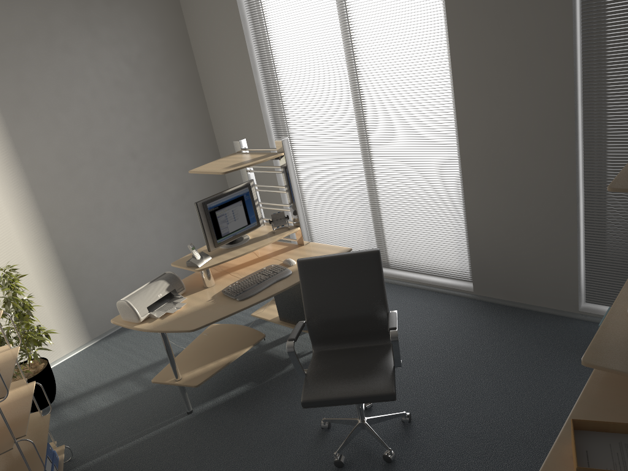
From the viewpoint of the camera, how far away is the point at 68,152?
4.65 m

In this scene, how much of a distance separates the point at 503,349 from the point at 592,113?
163 cm

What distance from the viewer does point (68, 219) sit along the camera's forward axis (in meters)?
4.70

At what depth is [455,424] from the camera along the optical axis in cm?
316

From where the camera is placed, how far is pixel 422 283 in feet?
15.5

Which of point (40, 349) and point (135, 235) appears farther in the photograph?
point (135, 235)

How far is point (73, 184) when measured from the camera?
471 centimetres

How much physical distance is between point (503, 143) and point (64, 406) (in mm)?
3746

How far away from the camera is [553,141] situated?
11.6 ft

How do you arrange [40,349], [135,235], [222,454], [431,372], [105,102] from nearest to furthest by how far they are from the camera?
1. [222,454]
2. [431,372]
3. [40,349]
4. [105,102]
5. [135,235]

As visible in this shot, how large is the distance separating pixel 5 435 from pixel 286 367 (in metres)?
1.84

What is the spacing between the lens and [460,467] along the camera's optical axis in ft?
9.41

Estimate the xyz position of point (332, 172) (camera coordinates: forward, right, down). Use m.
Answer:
(4.98, 0.17, -0.58)

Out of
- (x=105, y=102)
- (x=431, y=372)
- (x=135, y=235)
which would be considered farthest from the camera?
(x=135, y=235)

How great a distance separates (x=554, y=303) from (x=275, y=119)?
299 cm

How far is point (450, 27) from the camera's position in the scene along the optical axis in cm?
367

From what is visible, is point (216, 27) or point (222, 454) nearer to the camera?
point (222, 454)

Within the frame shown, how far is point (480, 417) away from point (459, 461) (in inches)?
14.1

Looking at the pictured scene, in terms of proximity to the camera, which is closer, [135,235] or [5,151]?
[5,151]

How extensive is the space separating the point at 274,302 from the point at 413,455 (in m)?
2.04

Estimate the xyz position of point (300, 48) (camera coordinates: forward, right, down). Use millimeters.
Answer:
(4803, -122, -1655)

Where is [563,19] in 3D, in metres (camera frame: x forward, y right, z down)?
(3.21, 1.47, -1.27)

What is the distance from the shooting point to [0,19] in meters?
4.16
